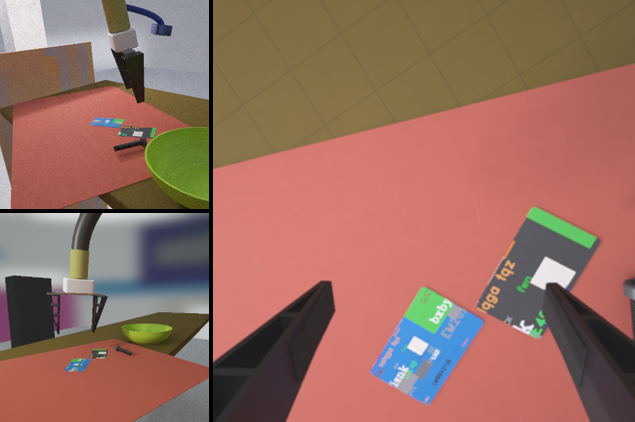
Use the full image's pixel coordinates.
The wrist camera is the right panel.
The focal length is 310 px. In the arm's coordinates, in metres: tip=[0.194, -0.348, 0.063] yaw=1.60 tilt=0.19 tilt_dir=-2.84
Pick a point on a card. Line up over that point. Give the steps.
Card: at (534, 266)
Spot straight below the gripper: (443, 252)
Error right in the image ≈ 0.065 m
Error up in the image ≈ -0.008 m
Image right, in the arm's axes = (cos(yaw), sin(yaw)) = (cos(1.60), sin(1.60)) = (-0.029, 1.000)
Image up, in the arm's axes = (-sin(yaw), cos(yaw)) = (-1.000, -0.029)
Move = error right × image right + error up × image up = 0.065 × (-0.029, 1.000) + (-0.008) × (-1.000, -0.029) = (0.006, 0.065) m
Target = tip + move = (0.194, -0.348) + (0.006, 0.065) = (0.200, -0.283) m
Length of the move = √(0.006² + 0.065²) = 0.065 m
Lined up before the move (within 0.02 m)? 0.065 ≥ 0.02, so no
